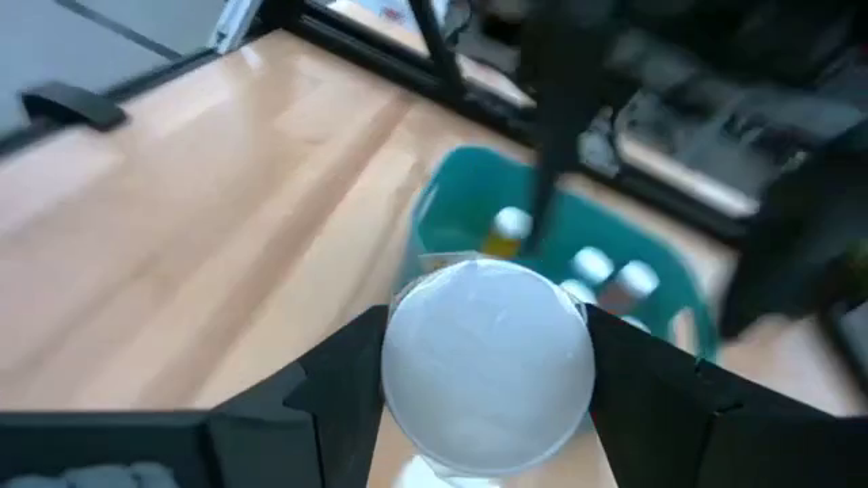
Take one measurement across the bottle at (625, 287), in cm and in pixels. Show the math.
True span ≈ 2.5 cm
Edges: (615, 277), (640, 302)
Apparent span = √((640 − 615)² + (302 − 277)²) = 35 px
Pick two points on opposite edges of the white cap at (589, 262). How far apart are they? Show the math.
True span ≈ 2.5 cm
Edges: (579, 252), (605, 278)
Apparent span = √((605 − 579)² + (278 − 252)²) = 37 px
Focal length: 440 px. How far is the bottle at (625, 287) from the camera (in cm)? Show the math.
Distance from the camera = focal length × true span / apparent span = 440 × 2.5 / 35 = 31.4 cm
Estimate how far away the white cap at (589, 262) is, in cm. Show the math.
Distance from the camera = focal length × true span / apparent span = 440 × 2.5 / 37 = 29.7 cm
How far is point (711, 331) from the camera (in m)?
0.28
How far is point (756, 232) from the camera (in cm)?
15.9
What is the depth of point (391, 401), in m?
0.09
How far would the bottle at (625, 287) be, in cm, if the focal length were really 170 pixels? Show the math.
Distance from the camera = focal length × true span / apparent span = 170 × 2.5 / 35 = 12.1 cm
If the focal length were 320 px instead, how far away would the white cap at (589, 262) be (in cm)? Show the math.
Distance from the camera = focal length × true span / apparent span = 320 × 2.5 / 37 = 21.6 cm
